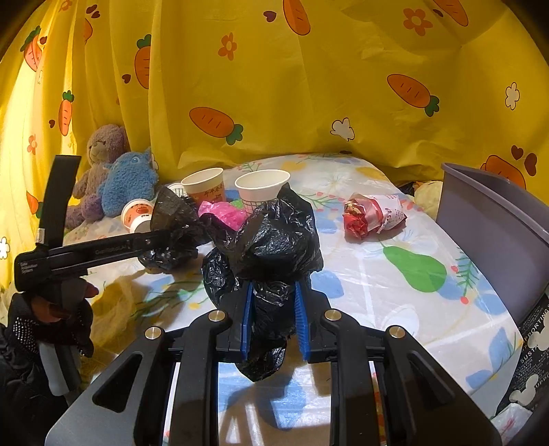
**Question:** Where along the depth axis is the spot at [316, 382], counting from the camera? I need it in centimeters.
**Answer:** It's about 11.8 centimeters away.

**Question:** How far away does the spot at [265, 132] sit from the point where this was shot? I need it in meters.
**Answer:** Around 0.513 meters.

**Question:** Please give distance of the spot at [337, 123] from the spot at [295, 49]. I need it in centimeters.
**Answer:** Just about 19.6 centimeters.

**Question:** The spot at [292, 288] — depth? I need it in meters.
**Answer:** Depth: 0.105 meters.

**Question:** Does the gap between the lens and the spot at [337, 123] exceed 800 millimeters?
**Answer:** Nope

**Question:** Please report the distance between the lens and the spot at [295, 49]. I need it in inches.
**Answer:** Somewhere near 13.0 inches.

